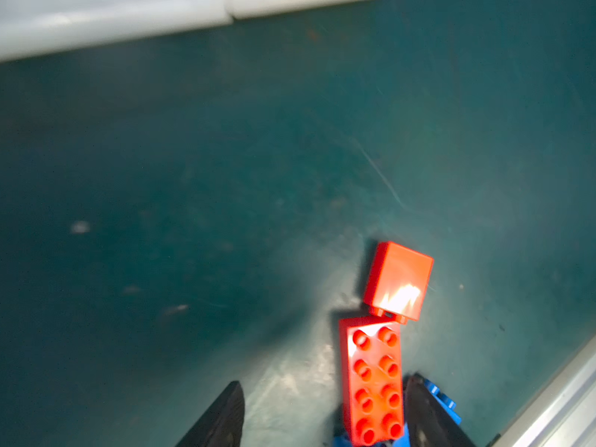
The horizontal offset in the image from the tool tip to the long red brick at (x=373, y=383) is 2.7 centimetres right.
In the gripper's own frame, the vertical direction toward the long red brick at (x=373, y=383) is down.
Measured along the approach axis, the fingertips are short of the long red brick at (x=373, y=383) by 2.8 centimetres.
